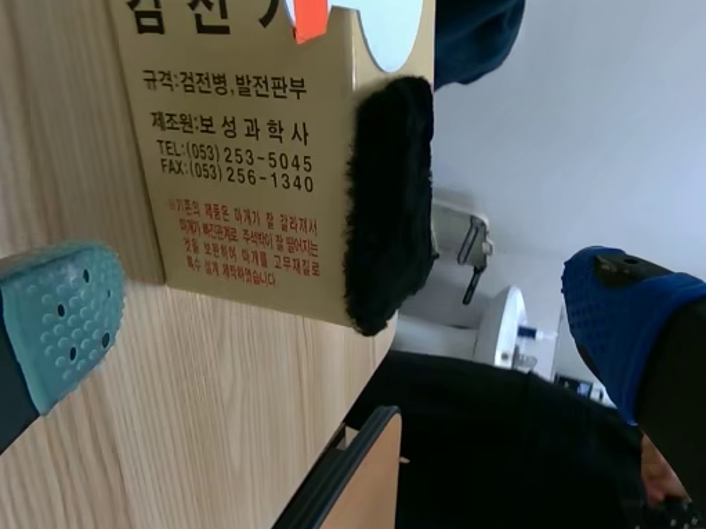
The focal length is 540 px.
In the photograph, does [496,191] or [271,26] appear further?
[496,191]

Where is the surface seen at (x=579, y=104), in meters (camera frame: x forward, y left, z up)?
(1.412, -0.615, 0.436)

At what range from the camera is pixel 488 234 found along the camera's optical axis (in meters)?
2.273

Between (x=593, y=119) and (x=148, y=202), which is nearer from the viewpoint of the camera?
(x=148, y=202)

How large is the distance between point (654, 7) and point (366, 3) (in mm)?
1186

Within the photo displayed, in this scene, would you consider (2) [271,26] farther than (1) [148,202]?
No

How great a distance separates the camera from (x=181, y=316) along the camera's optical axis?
271mm

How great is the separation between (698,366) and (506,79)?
4.845ft

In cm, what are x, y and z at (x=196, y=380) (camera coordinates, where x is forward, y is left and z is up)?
(29.0, 8.1, -6.1)

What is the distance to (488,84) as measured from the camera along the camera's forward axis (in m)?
1.449

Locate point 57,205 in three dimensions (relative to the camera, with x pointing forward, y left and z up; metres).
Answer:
(0.200, 0.106, 0.021)

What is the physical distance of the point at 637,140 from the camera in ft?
4.817

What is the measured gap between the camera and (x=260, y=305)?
0.234 metres

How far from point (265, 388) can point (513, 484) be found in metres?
0.625

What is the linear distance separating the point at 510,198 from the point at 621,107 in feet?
2.071

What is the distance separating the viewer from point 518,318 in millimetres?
2286

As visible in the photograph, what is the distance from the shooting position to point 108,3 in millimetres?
205

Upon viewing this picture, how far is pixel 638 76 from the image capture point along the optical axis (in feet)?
4.124

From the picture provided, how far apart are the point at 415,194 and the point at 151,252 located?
0.393 feet

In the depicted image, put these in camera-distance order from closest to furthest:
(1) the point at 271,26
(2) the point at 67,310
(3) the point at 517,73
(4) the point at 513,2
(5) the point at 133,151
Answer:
(2) the point at 67,310 < (1) the point at 271,26 < (5) the point at 133,151 < (4) the point at 513,2 < (3) the point at 517,73

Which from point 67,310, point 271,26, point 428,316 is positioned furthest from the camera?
point 428,316

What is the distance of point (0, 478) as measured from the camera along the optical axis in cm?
19.8

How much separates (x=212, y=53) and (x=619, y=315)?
161 mm
